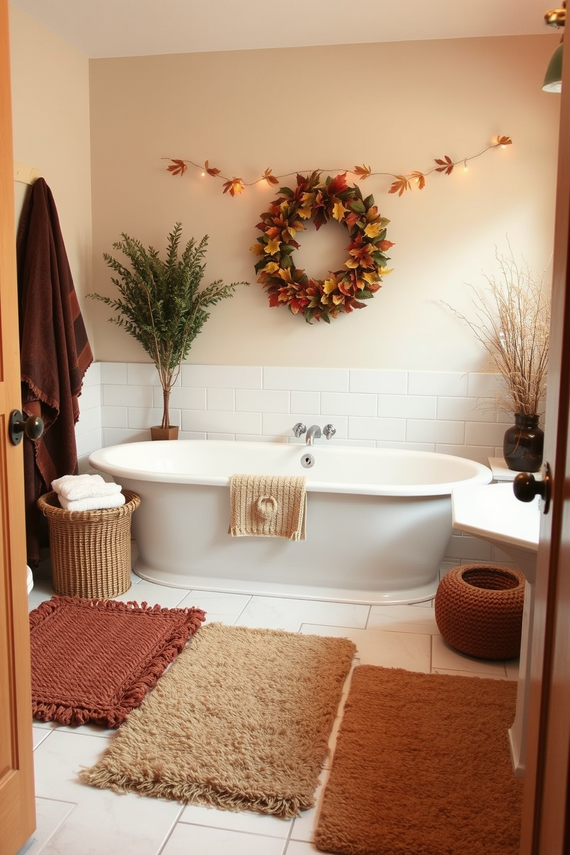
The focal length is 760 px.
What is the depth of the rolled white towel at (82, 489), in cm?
367.6
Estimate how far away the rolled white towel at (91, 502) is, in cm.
363.9
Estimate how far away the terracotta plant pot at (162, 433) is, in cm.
447.7
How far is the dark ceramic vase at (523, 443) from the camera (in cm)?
384.6
